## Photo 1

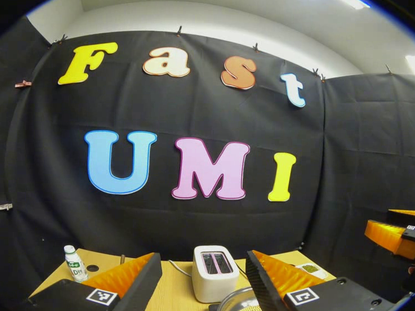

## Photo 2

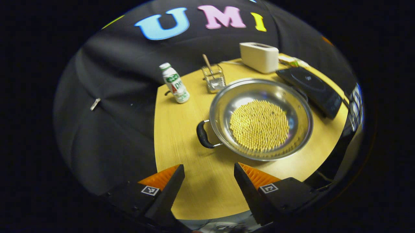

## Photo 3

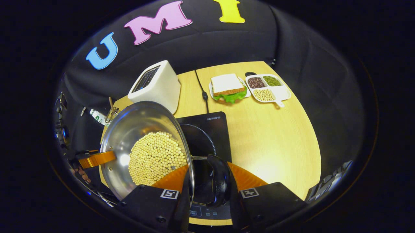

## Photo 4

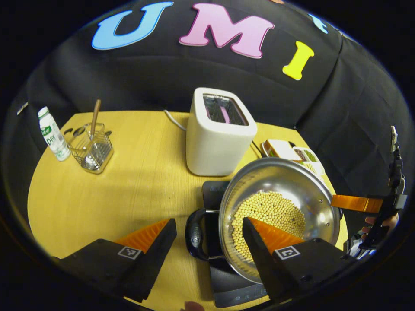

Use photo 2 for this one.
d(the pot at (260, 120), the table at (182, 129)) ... 10 inches
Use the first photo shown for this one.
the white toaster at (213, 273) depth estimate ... 16 inches
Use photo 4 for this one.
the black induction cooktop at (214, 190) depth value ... 11 inches
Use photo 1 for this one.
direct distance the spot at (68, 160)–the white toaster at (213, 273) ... 32 inches
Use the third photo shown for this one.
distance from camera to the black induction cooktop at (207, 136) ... 10 inches
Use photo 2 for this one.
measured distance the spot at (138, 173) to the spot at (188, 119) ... 18 inches
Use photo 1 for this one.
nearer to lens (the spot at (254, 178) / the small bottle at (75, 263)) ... The small bottle at (75, 263)
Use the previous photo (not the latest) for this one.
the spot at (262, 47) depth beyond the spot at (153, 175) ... 13 inches
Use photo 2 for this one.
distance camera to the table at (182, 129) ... 13 inches
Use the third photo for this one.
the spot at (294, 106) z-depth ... 11 inches
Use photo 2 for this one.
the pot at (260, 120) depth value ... 11 inches
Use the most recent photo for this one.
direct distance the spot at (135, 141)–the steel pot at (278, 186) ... 17 inches
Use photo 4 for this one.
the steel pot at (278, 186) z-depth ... 11 inches
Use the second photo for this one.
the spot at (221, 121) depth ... 11 inches
